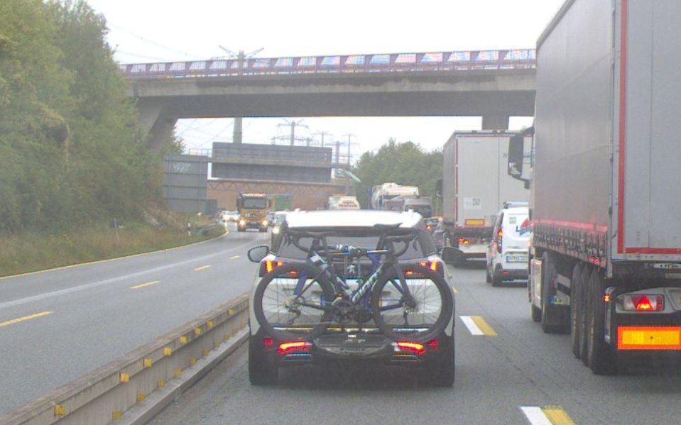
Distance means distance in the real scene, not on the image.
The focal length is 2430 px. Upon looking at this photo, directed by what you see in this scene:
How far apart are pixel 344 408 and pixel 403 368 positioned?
181 centimetres

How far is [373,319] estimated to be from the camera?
1986 cm

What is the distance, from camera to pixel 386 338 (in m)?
20.0

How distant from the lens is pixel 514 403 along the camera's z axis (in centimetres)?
2002

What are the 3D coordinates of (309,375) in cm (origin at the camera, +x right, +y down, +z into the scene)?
(-25, 133, 1988)

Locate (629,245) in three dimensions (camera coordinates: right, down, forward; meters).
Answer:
(2.46, 0.27, 20.64)

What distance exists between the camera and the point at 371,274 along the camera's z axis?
2052 cm

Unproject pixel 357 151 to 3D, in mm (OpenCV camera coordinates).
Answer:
(138, -500, 20113)

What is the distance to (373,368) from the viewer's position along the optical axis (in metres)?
20.3

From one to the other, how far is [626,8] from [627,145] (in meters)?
1.15

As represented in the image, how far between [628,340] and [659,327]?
329 mm

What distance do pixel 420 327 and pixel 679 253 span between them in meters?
2.28

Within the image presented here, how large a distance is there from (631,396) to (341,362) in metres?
2.51

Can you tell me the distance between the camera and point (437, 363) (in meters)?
20.0

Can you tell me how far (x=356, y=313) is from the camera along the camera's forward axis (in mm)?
19964

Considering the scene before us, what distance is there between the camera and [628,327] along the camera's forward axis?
20162mm

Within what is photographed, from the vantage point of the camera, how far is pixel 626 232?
20.7 meters
